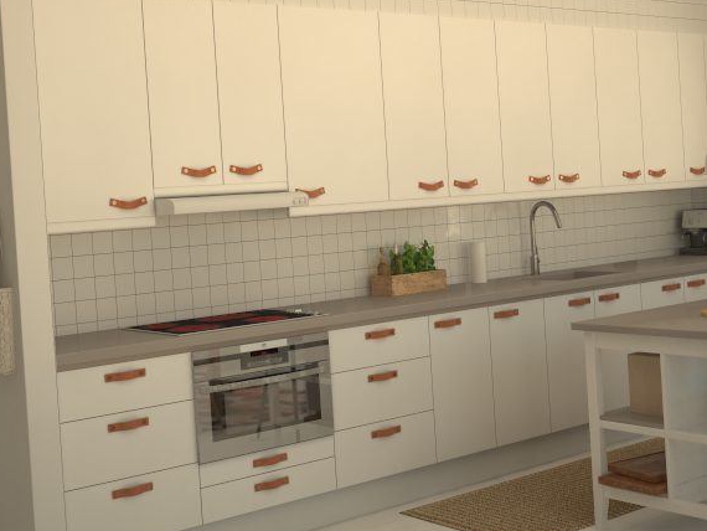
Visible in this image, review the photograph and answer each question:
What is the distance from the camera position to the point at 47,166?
13.8ft

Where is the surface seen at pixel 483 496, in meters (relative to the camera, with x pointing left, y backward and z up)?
(-0.60, -5.20, -1.07)

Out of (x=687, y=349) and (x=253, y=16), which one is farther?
(x=253, y=16)

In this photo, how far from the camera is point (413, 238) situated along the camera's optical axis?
19.3 ft

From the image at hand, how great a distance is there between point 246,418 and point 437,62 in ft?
6.91

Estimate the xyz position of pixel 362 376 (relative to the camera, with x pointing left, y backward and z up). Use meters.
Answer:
(-0.04, -4.94, -0.49)

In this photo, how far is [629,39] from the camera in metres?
6.50

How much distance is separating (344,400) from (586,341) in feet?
3.52

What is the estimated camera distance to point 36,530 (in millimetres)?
3931

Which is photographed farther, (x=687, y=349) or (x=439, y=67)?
(x=439, y=67)

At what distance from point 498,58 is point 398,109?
2.52ft

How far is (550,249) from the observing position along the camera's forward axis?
6566mm

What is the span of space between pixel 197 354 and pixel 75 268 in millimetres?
714

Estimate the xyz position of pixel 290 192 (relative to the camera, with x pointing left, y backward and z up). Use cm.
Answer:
(28, -481, 32)

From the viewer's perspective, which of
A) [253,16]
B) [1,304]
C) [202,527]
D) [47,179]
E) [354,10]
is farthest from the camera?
[354,10]

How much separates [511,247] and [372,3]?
179 centimetres

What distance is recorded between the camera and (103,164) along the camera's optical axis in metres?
4.37

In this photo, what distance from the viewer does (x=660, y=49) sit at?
6684 millimetres

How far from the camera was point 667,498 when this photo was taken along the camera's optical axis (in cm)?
439

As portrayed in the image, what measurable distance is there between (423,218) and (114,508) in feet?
8.07

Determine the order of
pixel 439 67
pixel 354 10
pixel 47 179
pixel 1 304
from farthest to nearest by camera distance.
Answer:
1. pixel 439 67
2. pixel 354 10
3. pixel 47 179
4. pixel 1 304

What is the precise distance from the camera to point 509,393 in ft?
18.2
